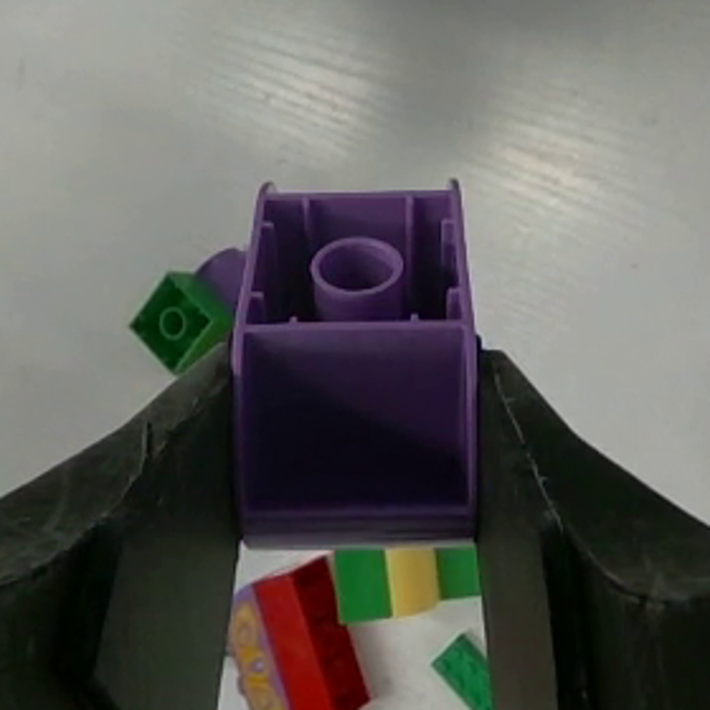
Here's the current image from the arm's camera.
Advising a photographer using on-camera flash on two matching objects: which risks being overexposed, the green brick seen at column 178, row 318 or the purple lego seen at column 353, row 330?
Answer:
the purple lego
With only the camera's flash lighting them and equally reflective surfaces, which should I tell someone will look dimmer, the purple lego seen at column 353, row 330 or the green brick seen at column 178, row 318?
Answer:
the green brick
After a horizontal flip of the image, would the purple lego seen at column 353, row 330 sit on the left side of the green brick seen at column 178, row 318?
Answer:
yes
To approach the green brick seen at column 178, row 318 from the side away from the purple lego seen at column 353, row 330, do I come in from the right or left, in the camera view?
Answer:
left
